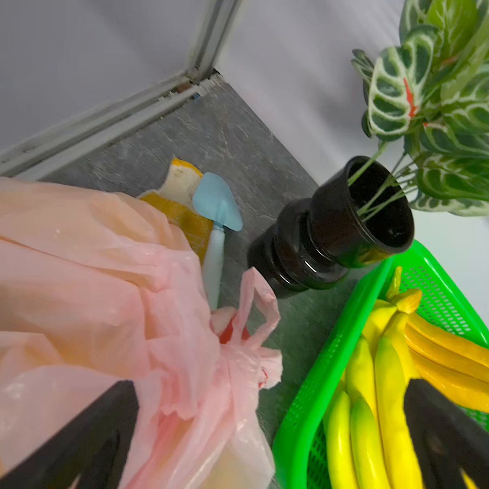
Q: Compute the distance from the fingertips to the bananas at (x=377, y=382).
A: 9.7 inches
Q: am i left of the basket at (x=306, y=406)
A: yes
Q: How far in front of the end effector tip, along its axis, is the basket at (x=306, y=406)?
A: 3.7 inches
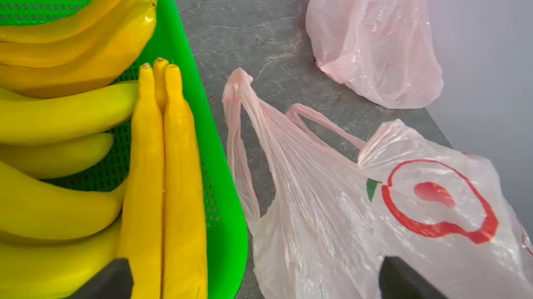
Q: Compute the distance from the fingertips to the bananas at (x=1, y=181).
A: 7.5 inches
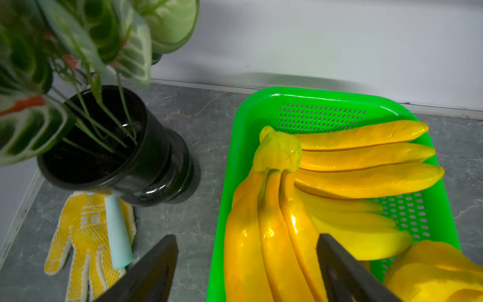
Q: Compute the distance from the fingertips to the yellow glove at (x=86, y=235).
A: 12.6 inches
